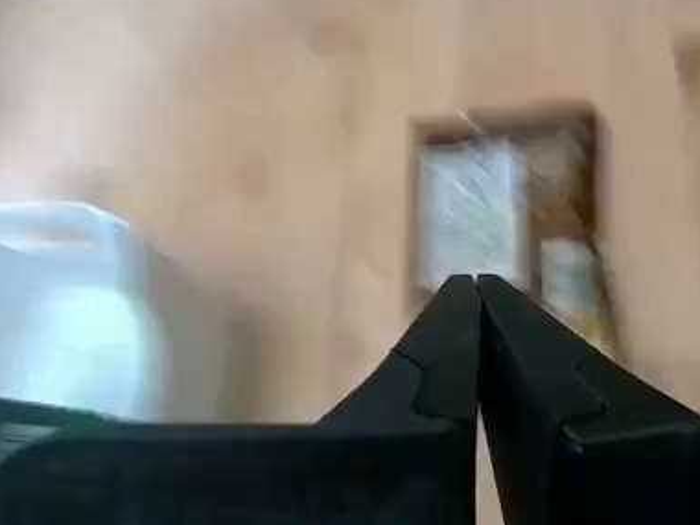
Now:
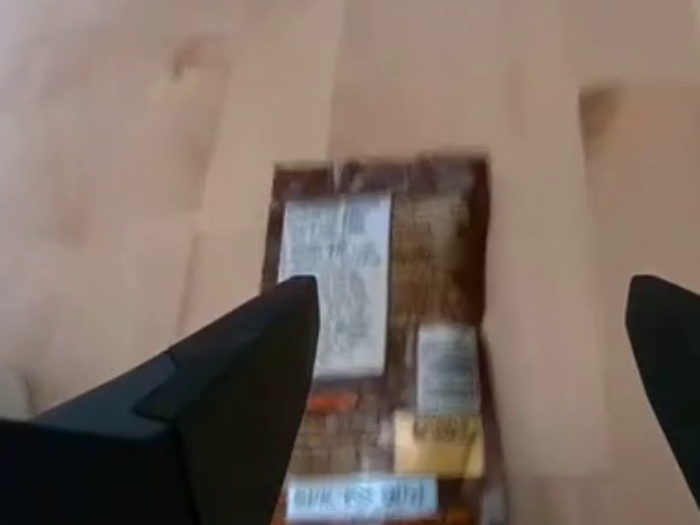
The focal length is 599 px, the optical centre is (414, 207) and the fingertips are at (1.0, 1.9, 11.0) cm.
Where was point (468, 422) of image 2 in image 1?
[589, 315]
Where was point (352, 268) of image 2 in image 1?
[483, 199]
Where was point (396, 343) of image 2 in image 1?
[524, 255]
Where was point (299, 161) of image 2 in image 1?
[430, 115]
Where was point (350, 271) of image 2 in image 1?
[482, 202]
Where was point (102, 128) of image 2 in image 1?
[263, 99]
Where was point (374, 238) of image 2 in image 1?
[499, 174]
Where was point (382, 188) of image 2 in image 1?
[501, 133]
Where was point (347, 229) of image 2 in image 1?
[475, 168]
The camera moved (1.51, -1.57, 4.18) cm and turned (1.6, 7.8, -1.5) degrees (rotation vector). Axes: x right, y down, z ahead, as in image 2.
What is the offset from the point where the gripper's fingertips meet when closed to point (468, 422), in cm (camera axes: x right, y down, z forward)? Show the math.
Same point in image 1: (589, 315)
Lens distortion: small
Without the rotation = (589, 315) rotated by (-1.6, -7.8, 1.5) degrees = (501, 332)
Disparity in y = 332 − 422 = -90 px
Pixels from centre = 332 − 207 = 125 px
Depth = (focal length × move down − pixels from centre × move ahead) / disparity = (599 × (-1.57) − 125 × 4.18) / (-90) = (-940.43 − 522.5) / (-90) = -1462.93 / (-90) = 16.3 cm
Right of the camera = (x − centre x) × depth / focal length = (468 − 414) × 16.3 / 599 = 1.5 cm
Down from the camera = (y − centre y) × depth / focal length = (422 − 207) × 16.3 / 599 = 5.9 cm
Offset = (right, down, depth) − fingertips = (1.5, 5.9, 16.3) − (1.0, 1.9, 11.0) = (0.5, 4.0, 5.3) cm
Between the fingers? no
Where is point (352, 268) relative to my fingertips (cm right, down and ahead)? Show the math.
Same point in image 1: (483, 199)
Lens distortion: small
Without the rotation = (483, 199) rotated by (-1.6, -7.8, 1.5) degrees = (401, 216)
Disparity in y = 216 − 268 = -52 px
Pixels from centre = 216 − 207 = 9 px
Depth = (focal length × move down − pixels from centre × move ahead) / disparity = (599 × (-1.57) − 9 × 4.18) / (-52) = (-940.43 − 37.62) / (-52) = -978.05 / (-52) = 18.8 cm
Right of the camera = (x − centre x) × depth / focal length = (352 − 414) × 18.8 / 599 = -1.9 cm
Down from the camera = (y − centre y) × depth / focal length = (268 − 207) × 18.8 / 599 = 1.9 cm
Offset = (right, down, depth) − fingertips = (-1.9, 1.9, 18.8) − (1.0, 1.9, 11.0) = (-2.9, 0.0, 7.8) cm
Between the fingers? no
